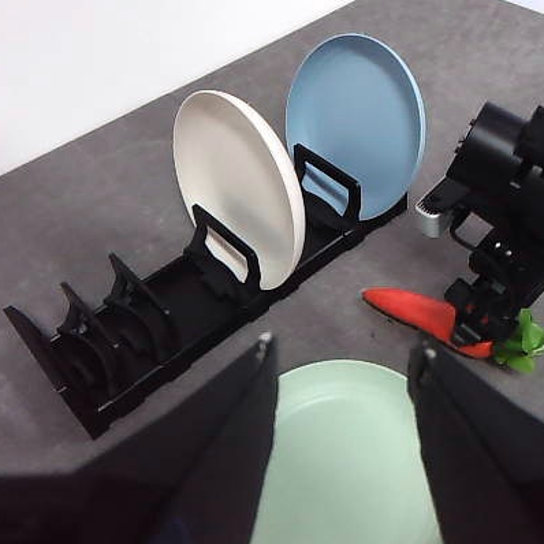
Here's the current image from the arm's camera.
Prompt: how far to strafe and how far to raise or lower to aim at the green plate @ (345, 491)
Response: 0.0 inches to the left; 11.8 inches down

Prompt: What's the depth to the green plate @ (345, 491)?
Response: approximately 19.6 inches

